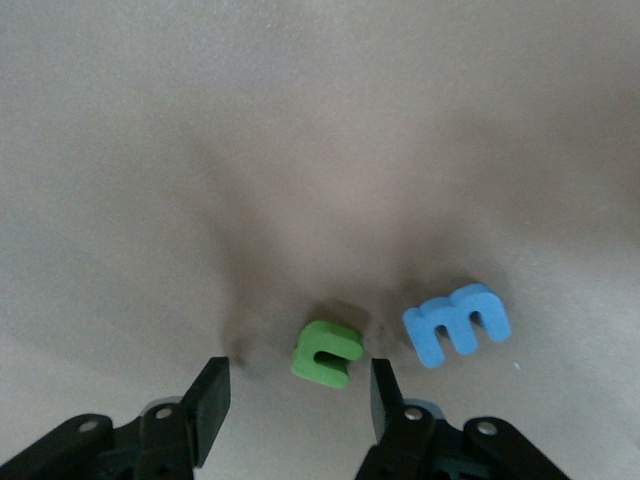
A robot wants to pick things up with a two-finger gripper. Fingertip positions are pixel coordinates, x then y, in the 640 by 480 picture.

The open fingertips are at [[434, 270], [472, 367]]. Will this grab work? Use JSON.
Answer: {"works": true}

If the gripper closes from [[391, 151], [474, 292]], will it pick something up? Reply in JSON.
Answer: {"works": false, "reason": "finger_hits_object"}

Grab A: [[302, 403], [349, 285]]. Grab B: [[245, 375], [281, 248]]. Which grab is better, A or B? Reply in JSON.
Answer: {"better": "A", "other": "misses"}

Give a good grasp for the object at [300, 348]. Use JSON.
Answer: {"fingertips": [[269, 331], [379, 364]]}

